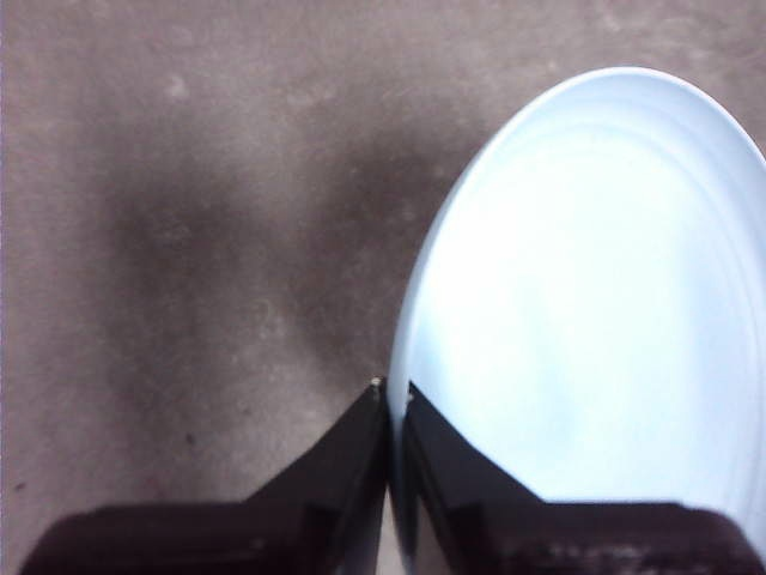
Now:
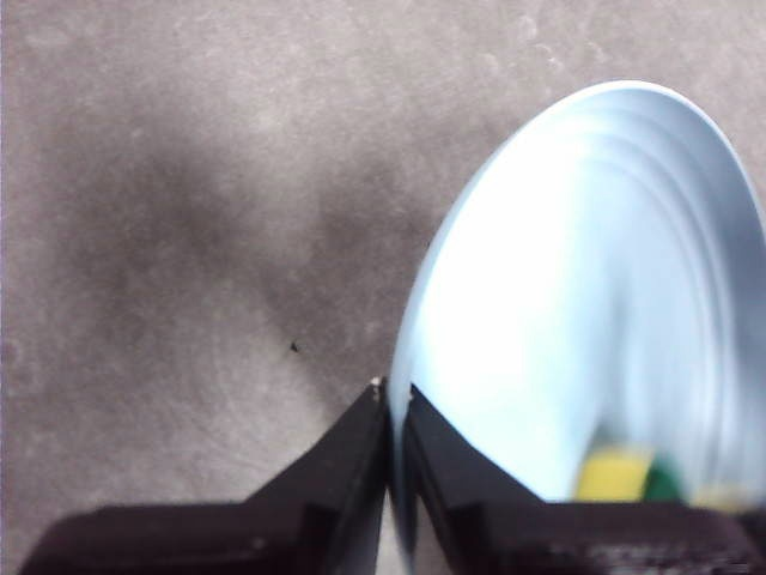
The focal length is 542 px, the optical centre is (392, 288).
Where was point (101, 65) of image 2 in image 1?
[332, 120]
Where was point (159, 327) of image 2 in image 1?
[360, 307]
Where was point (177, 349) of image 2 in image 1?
[371, 324]
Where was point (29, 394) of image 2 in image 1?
[274, 341]
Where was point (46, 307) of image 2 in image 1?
[288, 283]
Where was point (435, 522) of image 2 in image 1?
on the gripper
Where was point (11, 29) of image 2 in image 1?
[275, 89]
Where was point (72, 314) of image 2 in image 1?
[305, 290]
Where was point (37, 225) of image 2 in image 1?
[286, 227]
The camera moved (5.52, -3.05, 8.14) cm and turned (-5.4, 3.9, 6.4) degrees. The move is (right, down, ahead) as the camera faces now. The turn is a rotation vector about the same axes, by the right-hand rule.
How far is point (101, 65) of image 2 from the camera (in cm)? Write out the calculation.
In image 1: (332, 120)
Lens distortion: small
Corrected for the turn = (332, 120) rotated by (5.4, -3.9, -6.4) degrees = (269, 70)
Shift in x = 269 - 101 = 168 px
Pixels from centre = 269 - 392 = -123 px
Depth = (focal length * move right - pixels from centre * move ahead) / shift = (542 * 5.52 - (-123) * 8.14) / 168 = (2991.84 - (-1001.22)) / 168 = 3993.06 / 168 = 23.8 cm
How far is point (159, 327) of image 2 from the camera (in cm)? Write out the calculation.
In image 1: (360, 307)
Lens distortion: small
Corrected for the turn = (360, 307) rotated by (5.4, -3.9, -6.4) degrees = (322, 261)
Shift in x = 322 - 159 = 163 px
Pixels from centre = 322 - 392 = -70 px
Depth = (focal length * move right - pixels from centre * move ahead) / shift = (542 * 5.52 - (-70) * 8.14) / 163 = (2991.84 - (-569.8)) / 163 = 3561.64 / 163 = 21.9 cm
